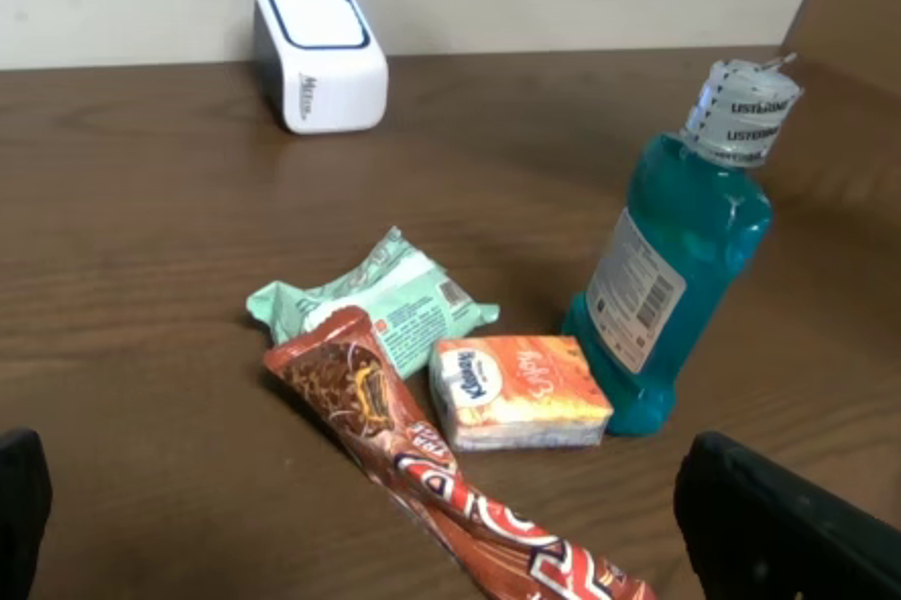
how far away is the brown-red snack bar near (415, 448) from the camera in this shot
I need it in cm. 26.9cm
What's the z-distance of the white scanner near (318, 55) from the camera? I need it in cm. 50.3cm
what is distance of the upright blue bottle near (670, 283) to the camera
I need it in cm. 27.8cm
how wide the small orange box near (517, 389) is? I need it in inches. 2.1in
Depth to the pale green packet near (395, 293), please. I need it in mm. 330mm
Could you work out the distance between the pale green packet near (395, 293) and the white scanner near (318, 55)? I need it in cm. 24.4cm
